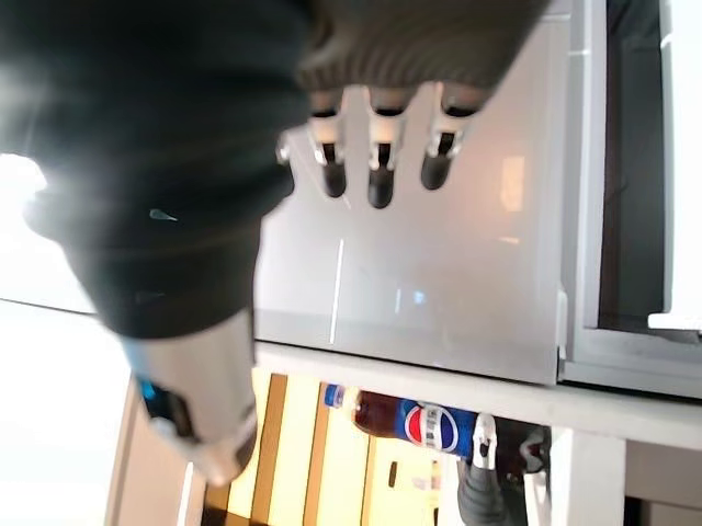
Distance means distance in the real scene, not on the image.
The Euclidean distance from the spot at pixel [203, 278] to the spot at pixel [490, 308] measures 360 mm.
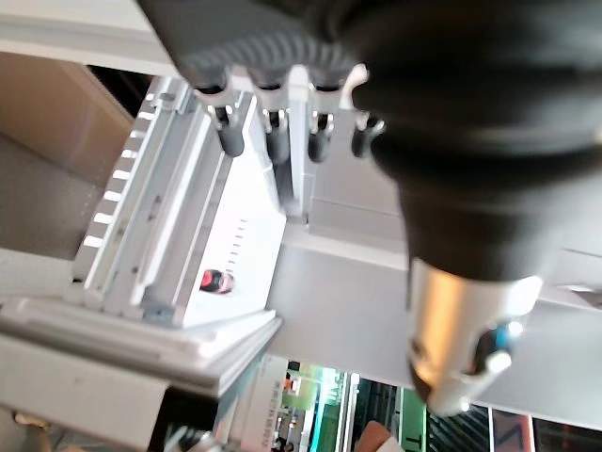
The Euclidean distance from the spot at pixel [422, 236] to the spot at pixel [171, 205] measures 323 mm.
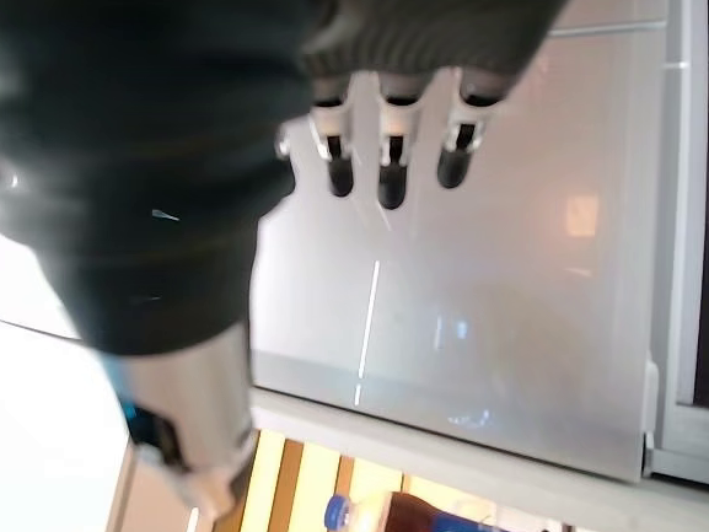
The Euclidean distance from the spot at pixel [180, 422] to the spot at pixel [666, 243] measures 412 mm.
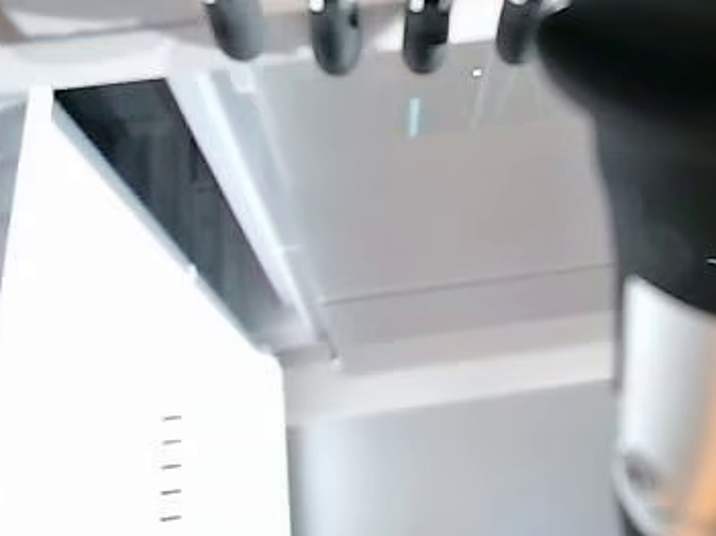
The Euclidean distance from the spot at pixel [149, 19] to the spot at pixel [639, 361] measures 138 mm.
